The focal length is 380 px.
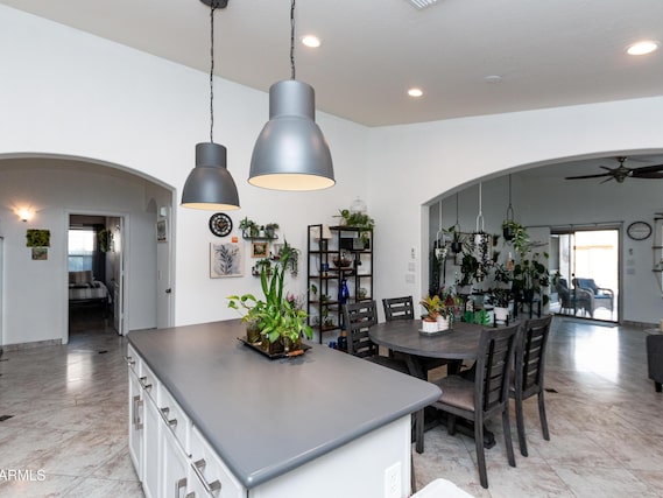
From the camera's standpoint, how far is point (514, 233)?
5209 mm

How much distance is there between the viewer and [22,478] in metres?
2.47

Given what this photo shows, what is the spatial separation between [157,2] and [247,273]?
8.99ft

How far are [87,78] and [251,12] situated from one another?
5.81ft

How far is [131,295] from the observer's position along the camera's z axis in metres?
6.53

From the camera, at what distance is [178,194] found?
4.00m

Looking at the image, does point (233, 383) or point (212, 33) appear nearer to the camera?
point (233, 383)

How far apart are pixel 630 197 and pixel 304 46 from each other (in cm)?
799

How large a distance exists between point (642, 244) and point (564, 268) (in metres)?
1.68

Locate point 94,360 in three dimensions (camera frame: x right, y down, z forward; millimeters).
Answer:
(-3176, 1504, 5085)

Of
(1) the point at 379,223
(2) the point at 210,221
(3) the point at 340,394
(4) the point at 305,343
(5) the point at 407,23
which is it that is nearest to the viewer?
(3) the point at 340,394

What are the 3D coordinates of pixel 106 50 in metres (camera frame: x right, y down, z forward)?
(-2.10, -1.85, 3.54)

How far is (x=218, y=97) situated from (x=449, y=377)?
3720mm

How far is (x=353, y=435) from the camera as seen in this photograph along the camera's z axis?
1175 mm

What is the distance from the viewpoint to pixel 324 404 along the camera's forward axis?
1.40 metres

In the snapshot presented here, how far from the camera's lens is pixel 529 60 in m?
3.22

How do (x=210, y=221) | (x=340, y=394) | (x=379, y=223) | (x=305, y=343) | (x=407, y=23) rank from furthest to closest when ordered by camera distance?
(x=379, y=223), (x=210, y=221), (x=407, y=23), (x=305, y=343), (x=340, y=394)

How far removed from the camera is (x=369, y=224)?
17.5 feet

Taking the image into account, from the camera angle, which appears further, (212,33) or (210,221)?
(210,221)

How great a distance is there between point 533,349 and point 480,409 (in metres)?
0.71

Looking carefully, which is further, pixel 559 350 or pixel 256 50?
pixel 559 350

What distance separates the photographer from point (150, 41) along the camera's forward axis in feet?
11.3

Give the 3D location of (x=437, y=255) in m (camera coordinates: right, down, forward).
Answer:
(1.80, 0.12, 6.35)
